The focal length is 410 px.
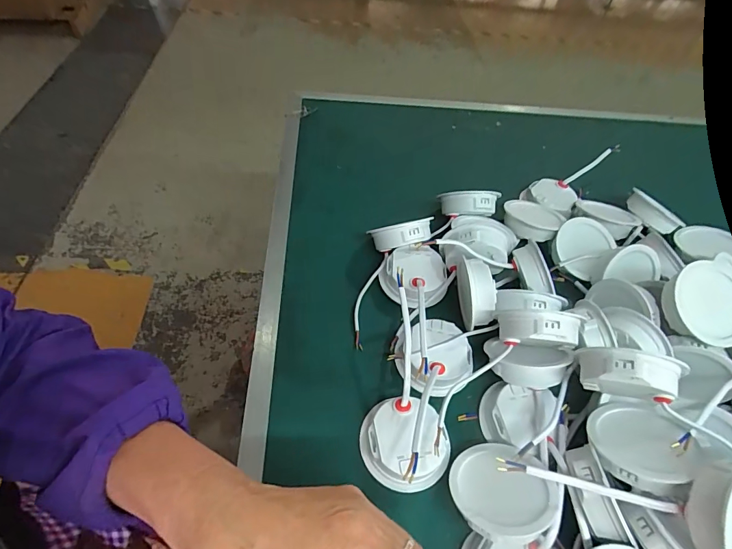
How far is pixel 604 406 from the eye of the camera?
32.1cm

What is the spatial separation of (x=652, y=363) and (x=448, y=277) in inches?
7.38

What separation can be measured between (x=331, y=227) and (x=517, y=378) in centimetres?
25.8

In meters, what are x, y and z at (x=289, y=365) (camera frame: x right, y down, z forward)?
(-0.068, 0.080, 0.359)

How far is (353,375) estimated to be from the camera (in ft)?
1.189

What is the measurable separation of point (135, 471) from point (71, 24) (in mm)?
2626

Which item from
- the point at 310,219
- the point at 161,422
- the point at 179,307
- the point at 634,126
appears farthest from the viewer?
the point at 179,307

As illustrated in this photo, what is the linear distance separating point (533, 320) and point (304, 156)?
1.192 ft

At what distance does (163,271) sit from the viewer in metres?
1.353

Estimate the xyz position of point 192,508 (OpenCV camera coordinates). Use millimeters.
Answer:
(-81, 110, 190)

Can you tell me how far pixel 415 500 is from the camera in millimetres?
311

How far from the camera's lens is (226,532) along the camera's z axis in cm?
17.8

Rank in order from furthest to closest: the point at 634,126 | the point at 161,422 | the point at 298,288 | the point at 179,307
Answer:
the point at 179,307
the point at 634,126
the point at 298,288
the point at 161,422

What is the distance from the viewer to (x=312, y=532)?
0.573ft

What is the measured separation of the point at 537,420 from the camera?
330 millimetres

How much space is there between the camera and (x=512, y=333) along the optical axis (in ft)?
1.081

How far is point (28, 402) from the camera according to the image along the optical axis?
0.772 feet

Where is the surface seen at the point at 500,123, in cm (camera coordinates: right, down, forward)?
(21.2, -23.8, 63.8)

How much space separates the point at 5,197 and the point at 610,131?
1821 millimetres

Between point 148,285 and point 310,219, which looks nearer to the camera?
point 310,219

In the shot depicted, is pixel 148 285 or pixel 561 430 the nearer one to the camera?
pixel 561 430

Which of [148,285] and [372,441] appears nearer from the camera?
[372,441]

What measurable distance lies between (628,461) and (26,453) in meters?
0.372
